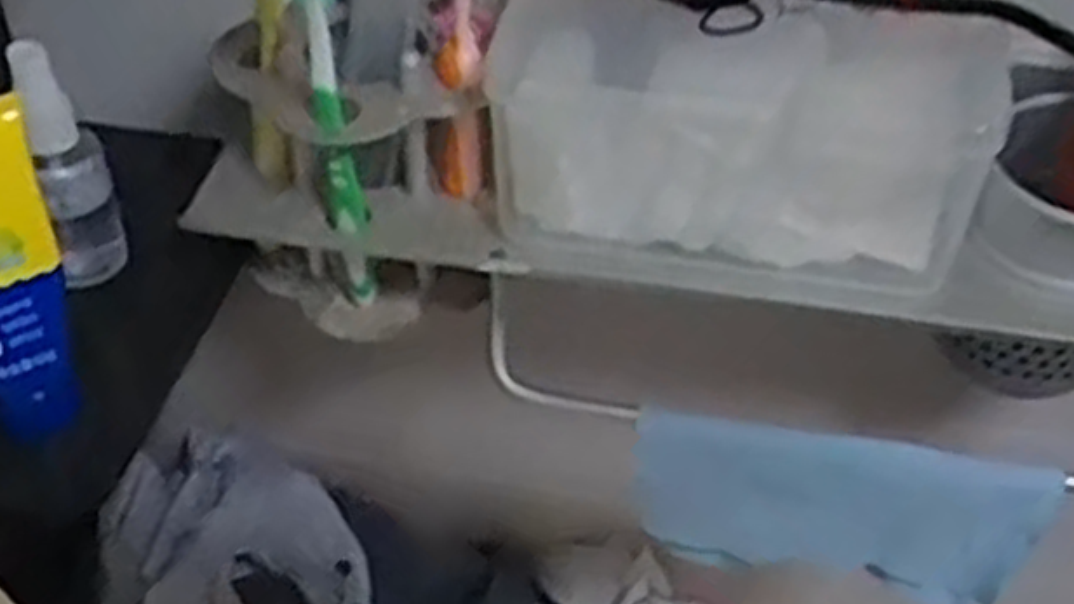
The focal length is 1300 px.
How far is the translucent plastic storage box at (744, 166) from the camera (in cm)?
48.7
